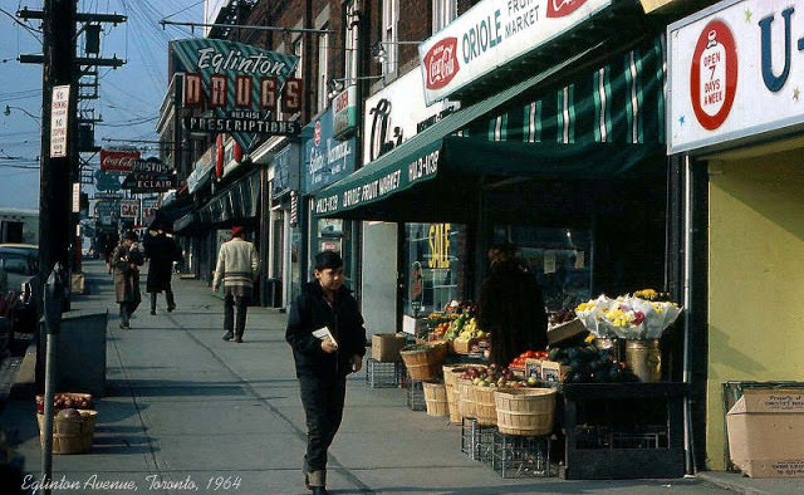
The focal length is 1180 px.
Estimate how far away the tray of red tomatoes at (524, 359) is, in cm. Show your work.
Opposite edges: (511, 368), (548, 351)
True size ≈ 33.7 cm
Size in pixels = √((548 - 511)² + (368 - 351)²) = 41 px
Distance from the camera = focal length × true size / size in pixels = 1180 × 33.7 / 41 = 969.9 cm
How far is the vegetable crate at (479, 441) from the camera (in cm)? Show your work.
Opposite edges: (475, 419), (475, 460)
True size ≈ 31.8 cm
Size in pixels = 460 - 419 = 41 px
Distance from the camera = focal length × true size / size in pixels = 1180 × 31.8 / 41 = 915.2 cm
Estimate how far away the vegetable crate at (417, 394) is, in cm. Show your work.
Opposite edges: (414, 379), (416, 410)
True size ≈ 31.0 cm
Size in pixels = √((416 - 414)² + (410 - 379)²) = 31 px
Distance from the camera = focal length × true size / size in pixels = 1180 × 31.0 / 31 = 1180.0 cm
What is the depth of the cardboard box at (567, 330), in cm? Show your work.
Opposite edges: (547, 337), (585, 325)
True size ≈ 35.2 cm
Size in pixels = √((585 - 547)² + (337 - 325)²) = 40 px
Distance from the camera = focal length × true size / size in pixels = 1180 × 35.2 / 40 = 1038.4 cm
